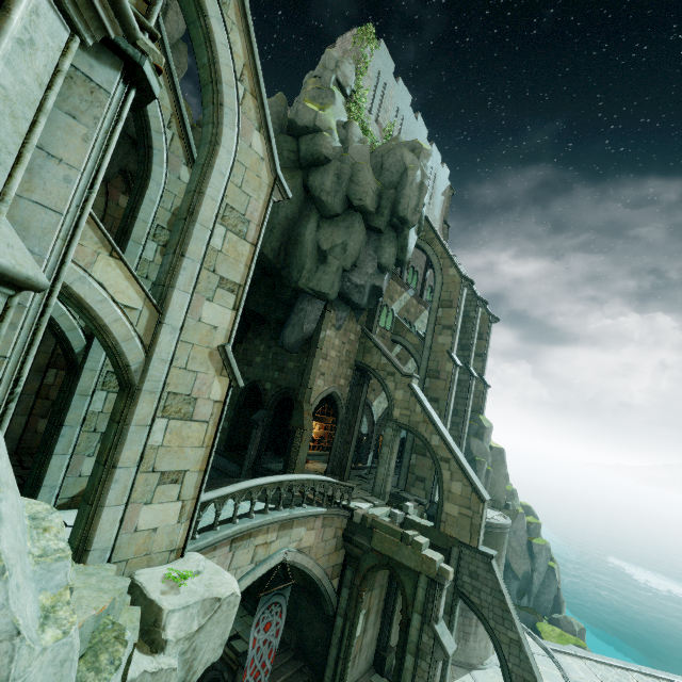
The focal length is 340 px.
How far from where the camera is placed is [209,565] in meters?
9.27

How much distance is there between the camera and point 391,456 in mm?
20281

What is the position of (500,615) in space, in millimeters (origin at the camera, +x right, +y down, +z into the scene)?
(7132, 12284, 15266)

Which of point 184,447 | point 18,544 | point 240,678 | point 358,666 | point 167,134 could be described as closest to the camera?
point 18,544

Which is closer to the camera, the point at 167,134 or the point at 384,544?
the point at 167,134

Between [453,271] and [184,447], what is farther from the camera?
[453,271]

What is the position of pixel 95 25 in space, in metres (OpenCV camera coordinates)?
(-2.23, -2.87, 3.10)

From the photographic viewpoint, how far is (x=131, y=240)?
11.5 metres

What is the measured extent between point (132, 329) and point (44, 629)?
6.57 meters

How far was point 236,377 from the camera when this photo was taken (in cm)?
1008

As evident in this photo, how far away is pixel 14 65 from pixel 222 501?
1125cm

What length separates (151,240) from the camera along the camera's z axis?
39.5 ft

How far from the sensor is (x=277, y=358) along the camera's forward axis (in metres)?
22.4

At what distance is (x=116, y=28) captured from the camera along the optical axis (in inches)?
125

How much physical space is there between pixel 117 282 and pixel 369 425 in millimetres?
20987

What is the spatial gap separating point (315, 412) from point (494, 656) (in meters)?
18.5

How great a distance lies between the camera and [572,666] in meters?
22.0

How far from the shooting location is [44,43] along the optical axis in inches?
112

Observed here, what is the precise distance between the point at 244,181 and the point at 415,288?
2272cm

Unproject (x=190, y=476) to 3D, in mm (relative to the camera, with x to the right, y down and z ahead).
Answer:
(-4108, 3701, 9289)

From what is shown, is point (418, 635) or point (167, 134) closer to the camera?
point (167, 134)

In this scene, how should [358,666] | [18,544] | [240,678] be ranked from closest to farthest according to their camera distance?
1. [18,544]
2. [240,678]
3. [358,666]

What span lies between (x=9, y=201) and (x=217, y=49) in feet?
29.2
